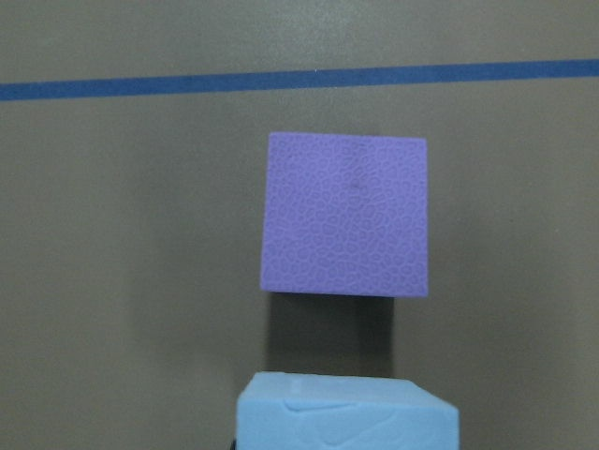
What's the camera depth reading for the spot at (364, 387)? Answer in mm.
Answer: 131
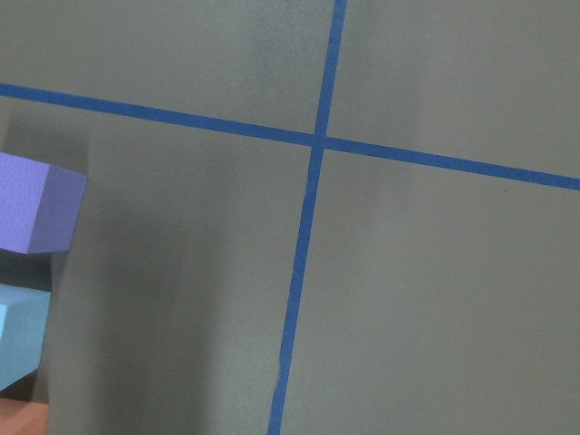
What's the camera depth reading for the spot at (287, 401)? Answer in mm.
Answer: 337
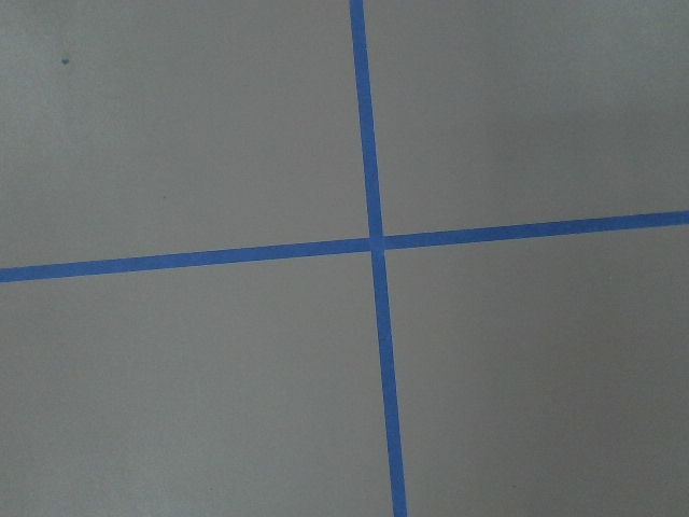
What's the camera depth reading for the spot at (478, 458)? Answer in mm.
Answer: 362
